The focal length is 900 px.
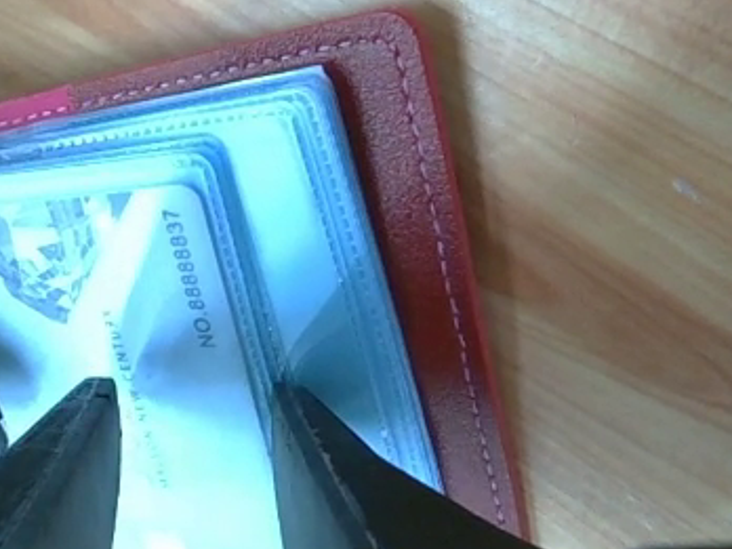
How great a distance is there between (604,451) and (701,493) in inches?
0.54

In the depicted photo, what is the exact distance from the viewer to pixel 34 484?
0.090 metres

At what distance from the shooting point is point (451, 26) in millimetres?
124

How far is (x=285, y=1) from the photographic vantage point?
132 mm

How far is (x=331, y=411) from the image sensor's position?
0.460 feet

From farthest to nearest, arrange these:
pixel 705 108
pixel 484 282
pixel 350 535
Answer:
1. pixel 484 282
2. pixel 705 108
3. pixel 350 535

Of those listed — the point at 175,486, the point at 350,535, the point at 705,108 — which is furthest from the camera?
the point at 175,486

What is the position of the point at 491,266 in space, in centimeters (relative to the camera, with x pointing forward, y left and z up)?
(13.6, -1.7, 0.1)

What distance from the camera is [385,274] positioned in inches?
5.29

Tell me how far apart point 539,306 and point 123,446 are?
2.97 inches

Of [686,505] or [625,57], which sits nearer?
[625,57]

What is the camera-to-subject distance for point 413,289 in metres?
0.134

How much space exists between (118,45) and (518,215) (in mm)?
71

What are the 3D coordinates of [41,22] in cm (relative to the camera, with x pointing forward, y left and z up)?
(15.2, 5.7, 4.5)

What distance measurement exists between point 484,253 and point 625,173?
2.3 centimetres

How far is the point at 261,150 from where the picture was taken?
0.422 ft

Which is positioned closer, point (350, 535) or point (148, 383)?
point (350, 535)

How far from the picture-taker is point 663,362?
0.131 meters

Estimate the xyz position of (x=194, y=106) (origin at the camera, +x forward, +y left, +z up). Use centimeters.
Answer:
(13.0, 2.5, 2.5)

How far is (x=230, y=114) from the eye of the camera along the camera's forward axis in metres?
0.128

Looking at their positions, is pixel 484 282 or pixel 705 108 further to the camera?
pixel 484 282

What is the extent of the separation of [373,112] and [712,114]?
0.041m
